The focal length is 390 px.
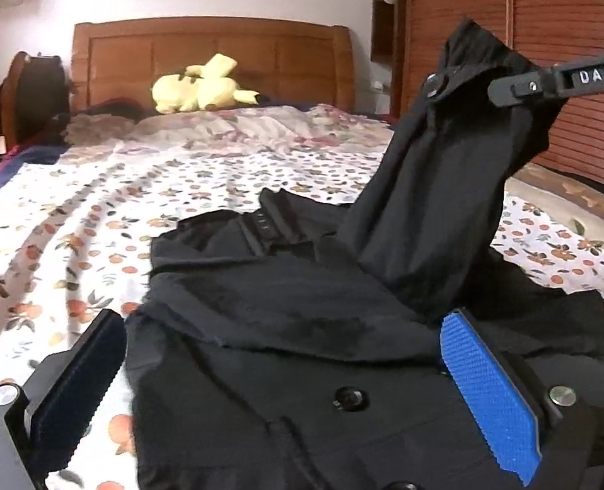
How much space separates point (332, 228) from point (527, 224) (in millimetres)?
390

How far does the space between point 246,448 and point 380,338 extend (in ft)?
0.553

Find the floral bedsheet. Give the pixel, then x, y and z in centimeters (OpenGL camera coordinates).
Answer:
(66,234), at (-34.8, 0.8, -50.1)

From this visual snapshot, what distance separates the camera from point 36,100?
1.085 meters

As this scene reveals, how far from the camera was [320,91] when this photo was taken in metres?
1.969

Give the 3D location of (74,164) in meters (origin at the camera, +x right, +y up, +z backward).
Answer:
(-0.667, 0.224, -0.979)

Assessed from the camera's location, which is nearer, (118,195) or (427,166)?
(427,166)

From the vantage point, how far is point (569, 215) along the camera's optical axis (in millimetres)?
650

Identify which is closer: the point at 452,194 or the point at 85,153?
the point at 452,194

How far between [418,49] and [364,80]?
0.603m

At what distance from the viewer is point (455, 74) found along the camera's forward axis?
0.258 m

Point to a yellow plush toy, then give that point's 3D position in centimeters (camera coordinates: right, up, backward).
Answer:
[198,86], at (-46.8, 71.6, -161.8)

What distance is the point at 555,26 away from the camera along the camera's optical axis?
85.9 cm

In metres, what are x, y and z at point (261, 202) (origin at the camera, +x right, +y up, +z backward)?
(-0.069, 0.073, -0.662)

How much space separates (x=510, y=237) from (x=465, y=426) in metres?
0.464

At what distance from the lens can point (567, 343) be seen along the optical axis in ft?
0.922

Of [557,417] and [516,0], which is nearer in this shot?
[557,417]

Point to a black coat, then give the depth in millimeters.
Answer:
(350, 410), 272 millimeters

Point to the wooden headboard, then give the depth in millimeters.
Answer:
[211, 51], 1739 millimeters

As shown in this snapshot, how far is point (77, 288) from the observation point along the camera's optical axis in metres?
0.401

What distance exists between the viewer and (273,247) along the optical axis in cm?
53.1

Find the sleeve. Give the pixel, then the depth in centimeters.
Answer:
(438, 209), 30.6 centimeters
